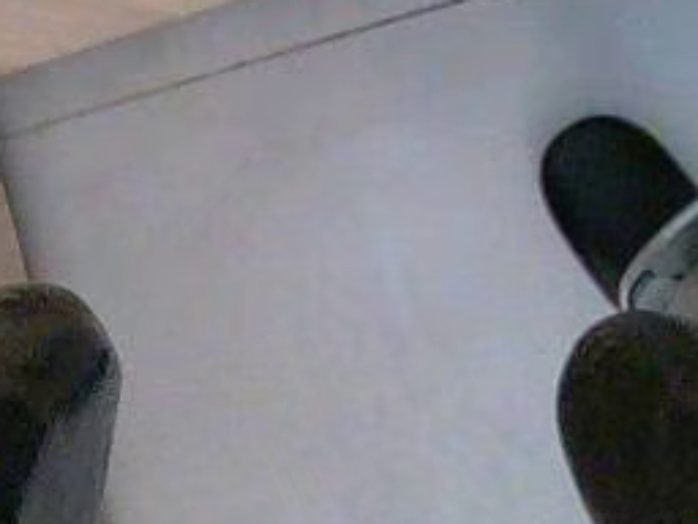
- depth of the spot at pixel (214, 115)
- 676 mm
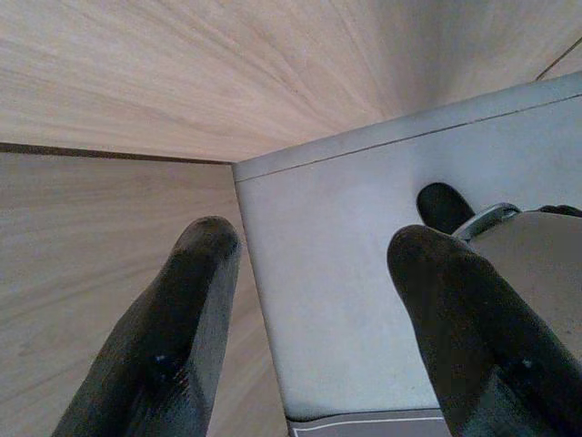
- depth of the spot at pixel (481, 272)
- 71 mm
